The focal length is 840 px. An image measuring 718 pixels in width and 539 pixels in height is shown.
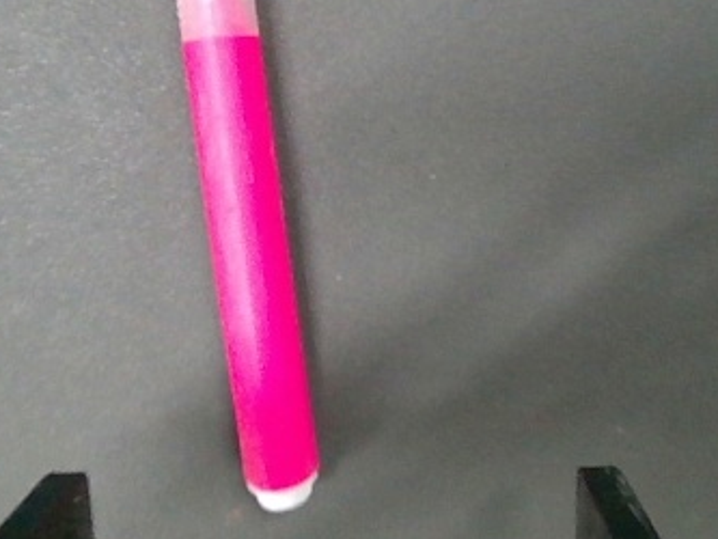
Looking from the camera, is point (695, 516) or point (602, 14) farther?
point (695, 516)

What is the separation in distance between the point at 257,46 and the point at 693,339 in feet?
0.372

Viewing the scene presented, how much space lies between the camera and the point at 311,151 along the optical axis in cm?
17.6

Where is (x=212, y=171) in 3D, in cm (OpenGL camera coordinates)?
(-2.9, 2.0, -16.7)

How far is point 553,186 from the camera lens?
177 mm

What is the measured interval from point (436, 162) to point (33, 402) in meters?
0.102

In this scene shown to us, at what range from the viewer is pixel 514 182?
0.176m

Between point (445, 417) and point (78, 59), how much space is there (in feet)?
0.359

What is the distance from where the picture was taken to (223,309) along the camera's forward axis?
174 millimetres

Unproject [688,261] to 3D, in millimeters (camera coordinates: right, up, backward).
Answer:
(72, 2, -180)

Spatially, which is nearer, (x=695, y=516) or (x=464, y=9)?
(x=464, y=9)

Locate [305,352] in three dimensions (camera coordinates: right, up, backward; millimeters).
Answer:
(-12, -18, -184)

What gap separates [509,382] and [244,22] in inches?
3.75

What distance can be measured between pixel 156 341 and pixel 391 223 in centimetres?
5.7

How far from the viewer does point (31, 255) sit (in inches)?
7.09

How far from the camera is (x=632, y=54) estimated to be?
171 mm

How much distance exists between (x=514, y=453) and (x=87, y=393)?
0.095 metres

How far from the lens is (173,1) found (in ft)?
0.556

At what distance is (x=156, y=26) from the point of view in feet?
0.559

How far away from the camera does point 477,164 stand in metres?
0.176
